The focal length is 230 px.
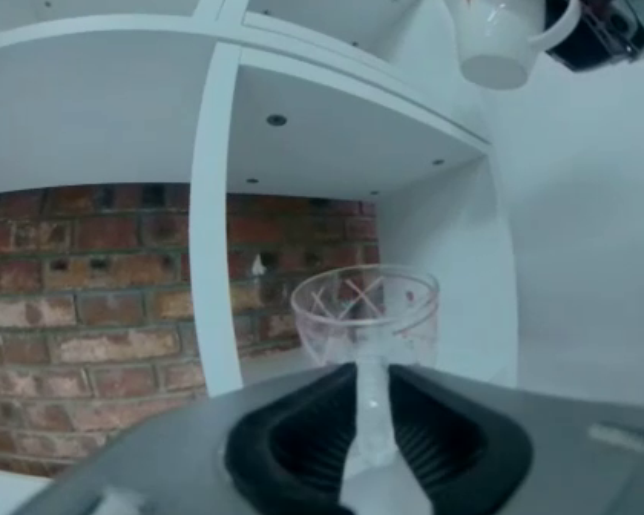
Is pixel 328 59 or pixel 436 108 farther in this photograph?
pixel 436 108

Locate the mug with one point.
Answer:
(514,16)

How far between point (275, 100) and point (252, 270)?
31.6 cm

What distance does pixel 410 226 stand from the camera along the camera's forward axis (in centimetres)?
34.4

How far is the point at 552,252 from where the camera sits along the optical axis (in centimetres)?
37.5

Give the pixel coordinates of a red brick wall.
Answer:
(48,307)

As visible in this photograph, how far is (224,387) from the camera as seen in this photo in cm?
9.7

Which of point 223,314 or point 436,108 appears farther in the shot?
point 436,108

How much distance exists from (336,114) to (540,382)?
0.725 metres

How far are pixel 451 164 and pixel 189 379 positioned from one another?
51.6cm

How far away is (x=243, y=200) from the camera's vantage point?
1.355 feet

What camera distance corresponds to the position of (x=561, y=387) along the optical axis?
0.339 m

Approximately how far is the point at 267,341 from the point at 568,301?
654mm

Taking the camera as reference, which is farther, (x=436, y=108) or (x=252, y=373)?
(x=252, y=373)

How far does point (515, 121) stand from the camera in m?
0.410

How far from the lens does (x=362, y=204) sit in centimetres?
51.7

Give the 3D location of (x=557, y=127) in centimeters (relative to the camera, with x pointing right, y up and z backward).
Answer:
(53.0, 30.4, -32.2)

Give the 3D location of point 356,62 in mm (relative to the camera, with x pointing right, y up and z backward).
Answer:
(20, 144, -138)

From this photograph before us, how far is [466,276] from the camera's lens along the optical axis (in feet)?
0.856

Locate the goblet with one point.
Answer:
(367,316)
